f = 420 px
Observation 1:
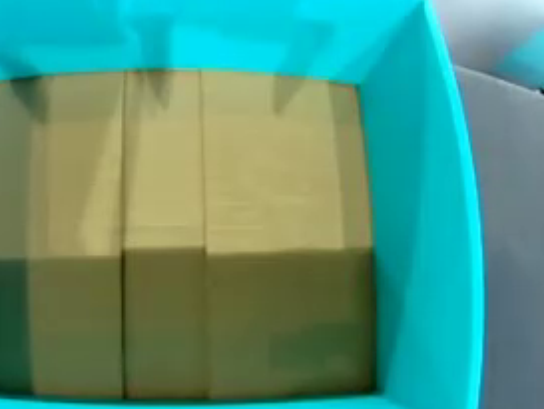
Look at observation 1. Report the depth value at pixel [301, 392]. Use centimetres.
32.0
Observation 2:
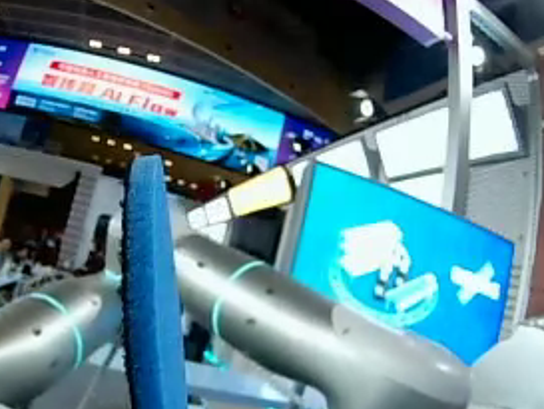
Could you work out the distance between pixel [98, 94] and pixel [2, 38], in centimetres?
216.5
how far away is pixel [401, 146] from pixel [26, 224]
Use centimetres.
571.1
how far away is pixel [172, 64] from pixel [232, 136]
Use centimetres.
154.5
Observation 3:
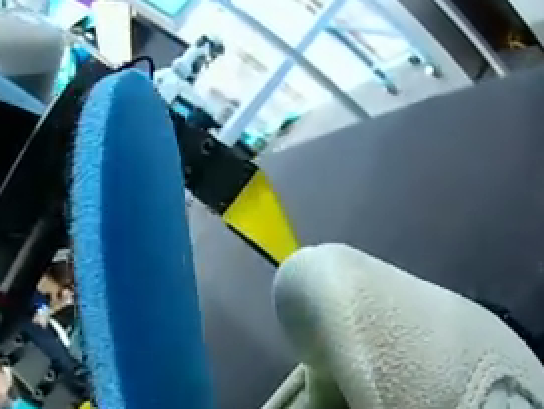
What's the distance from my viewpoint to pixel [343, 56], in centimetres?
333.6
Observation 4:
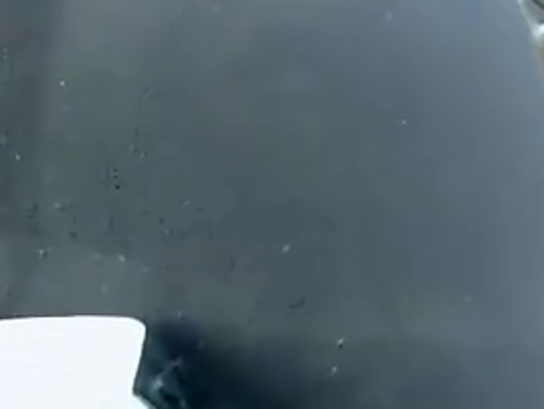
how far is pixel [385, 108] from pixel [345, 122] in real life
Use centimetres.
2.5
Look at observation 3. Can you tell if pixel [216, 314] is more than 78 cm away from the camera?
No.
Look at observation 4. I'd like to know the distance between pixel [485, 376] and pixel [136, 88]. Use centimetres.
20.5
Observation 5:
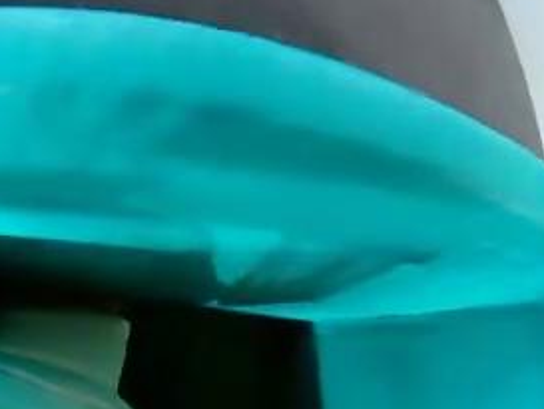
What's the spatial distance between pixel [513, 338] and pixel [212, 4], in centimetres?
20.3
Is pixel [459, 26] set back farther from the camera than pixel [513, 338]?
Yes.
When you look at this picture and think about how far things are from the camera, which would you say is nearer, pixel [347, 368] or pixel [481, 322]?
pixel [481, 322]
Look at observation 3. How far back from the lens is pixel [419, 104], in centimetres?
42.1
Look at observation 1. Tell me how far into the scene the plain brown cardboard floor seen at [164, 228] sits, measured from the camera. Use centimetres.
32.5
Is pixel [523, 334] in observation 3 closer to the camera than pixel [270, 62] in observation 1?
Yes.
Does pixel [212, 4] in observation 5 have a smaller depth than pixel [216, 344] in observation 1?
Yes.
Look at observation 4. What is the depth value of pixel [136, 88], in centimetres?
16.1
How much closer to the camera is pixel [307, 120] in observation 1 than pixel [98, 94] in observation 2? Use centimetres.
598.9
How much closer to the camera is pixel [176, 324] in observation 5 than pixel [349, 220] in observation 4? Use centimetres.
2.4
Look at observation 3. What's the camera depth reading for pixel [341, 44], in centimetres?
307.3
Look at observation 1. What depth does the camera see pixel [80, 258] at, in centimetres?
30.5
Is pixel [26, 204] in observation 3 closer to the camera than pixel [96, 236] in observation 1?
Yes.
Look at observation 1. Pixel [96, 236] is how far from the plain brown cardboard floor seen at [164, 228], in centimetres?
5.5
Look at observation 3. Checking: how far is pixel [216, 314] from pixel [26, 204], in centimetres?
39.2
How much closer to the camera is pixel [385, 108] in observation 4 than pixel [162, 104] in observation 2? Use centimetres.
644.6
